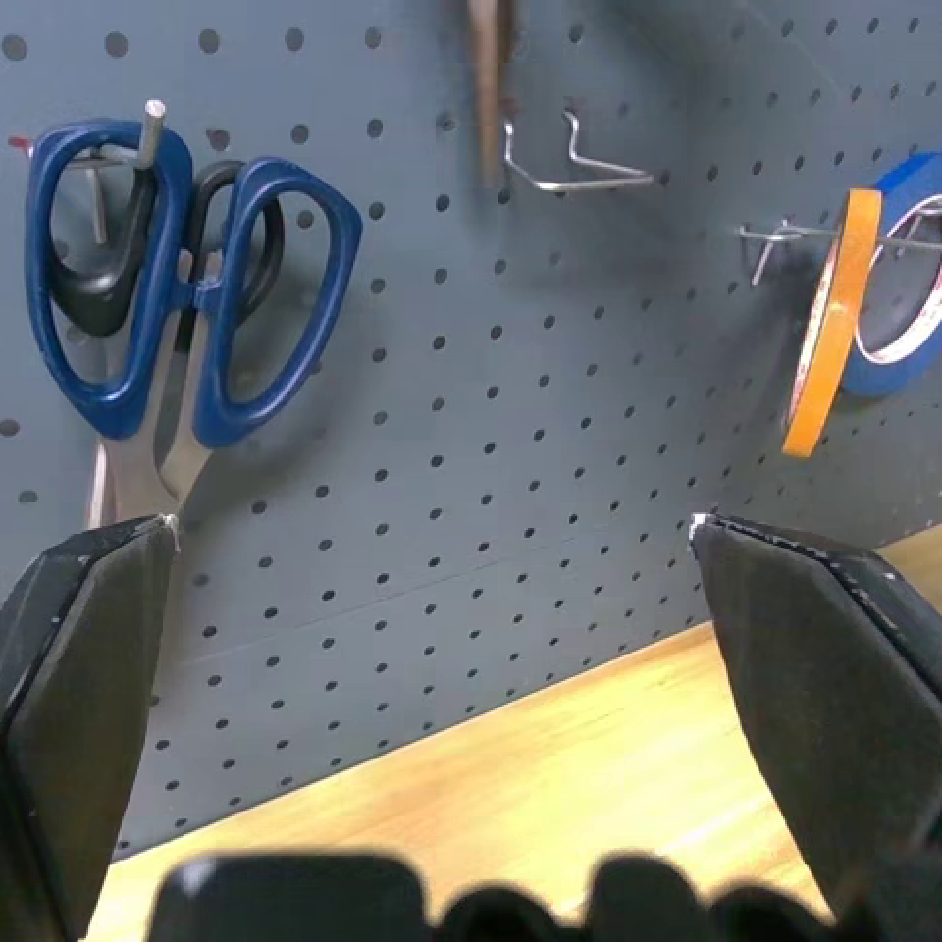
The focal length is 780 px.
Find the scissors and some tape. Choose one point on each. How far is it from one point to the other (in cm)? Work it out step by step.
Scissors: pixel (183, 283), depth ≈ 19.2 cm
Tape: pixel (846, 273), depth ≈ 25.6 cm
Difference in the image plane ≈ 20.7 cm
Depth difference = 25.6 - 19.2 = 6.4 cm
Straight-line distance = √(difference in the image plane² + depth difference²) = √(20.7² + 6.4²) = 21.7 cm
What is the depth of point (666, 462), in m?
0.360
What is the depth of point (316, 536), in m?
0.291
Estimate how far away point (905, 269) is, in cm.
37.1
